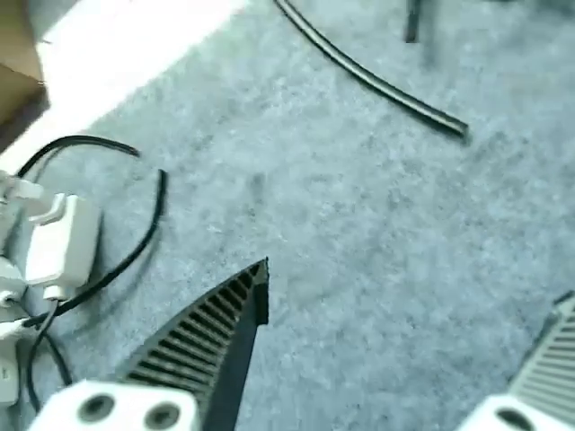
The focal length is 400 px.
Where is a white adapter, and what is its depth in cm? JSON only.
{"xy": [65, 237], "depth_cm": 21.1}
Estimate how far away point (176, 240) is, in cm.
20.4
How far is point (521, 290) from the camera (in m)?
0.134
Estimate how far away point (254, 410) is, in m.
0.170
